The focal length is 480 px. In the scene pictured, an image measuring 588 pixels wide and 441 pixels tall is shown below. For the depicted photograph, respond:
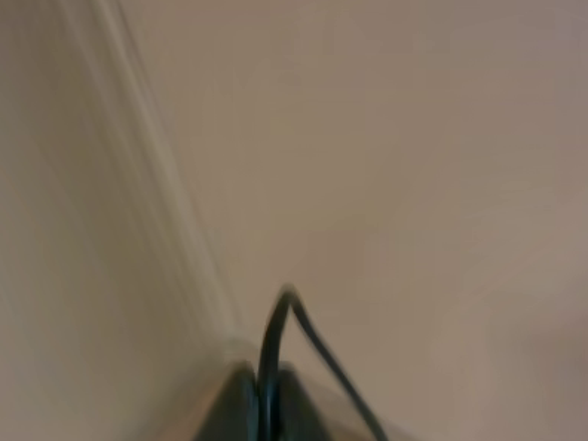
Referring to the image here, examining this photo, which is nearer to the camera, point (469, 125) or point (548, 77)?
point (548, 77)

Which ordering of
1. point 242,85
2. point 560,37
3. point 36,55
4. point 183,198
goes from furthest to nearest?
point 183,198 > point 36,55 > point 242,85 > point 560,37

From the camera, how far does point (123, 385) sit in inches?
20.61

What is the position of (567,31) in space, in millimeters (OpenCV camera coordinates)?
(116, -80, 209)

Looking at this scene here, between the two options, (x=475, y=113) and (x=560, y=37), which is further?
(x=475, y=113)

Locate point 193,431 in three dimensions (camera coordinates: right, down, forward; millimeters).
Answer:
(-121, 253, 576)

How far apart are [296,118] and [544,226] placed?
163 millimetres

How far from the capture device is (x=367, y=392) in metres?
0.44

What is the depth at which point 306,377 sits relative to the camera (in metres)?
0.50

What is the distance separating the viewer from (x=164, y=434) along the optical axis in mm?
576

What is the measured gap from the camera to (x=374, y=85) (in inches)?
10.93

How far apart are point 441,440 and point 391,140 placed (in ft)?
0.87

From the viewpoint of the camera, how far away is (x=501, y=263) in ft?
0.93

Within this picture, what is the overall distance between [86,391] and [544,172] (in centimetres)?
46.4

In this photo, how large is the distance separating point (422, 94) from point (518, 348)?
0.551ft

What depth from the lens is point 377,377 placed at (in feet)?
1.37

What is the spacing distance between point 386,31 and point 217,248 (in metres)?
0.28

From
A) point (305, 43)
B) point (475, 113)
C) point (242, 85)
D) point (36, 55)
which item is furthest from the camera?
point (36, 55)

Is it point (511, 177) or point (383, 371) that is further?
point (383, 371)

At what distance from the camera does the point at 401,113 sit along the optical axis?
27.6 cm

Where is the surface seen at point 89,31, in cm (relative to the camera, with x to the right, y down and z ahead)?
(-17.6, -16.3, 40.1)

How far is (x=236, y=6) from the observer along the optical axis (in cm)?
31.0

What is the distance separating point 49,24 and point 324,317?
1.112 feet
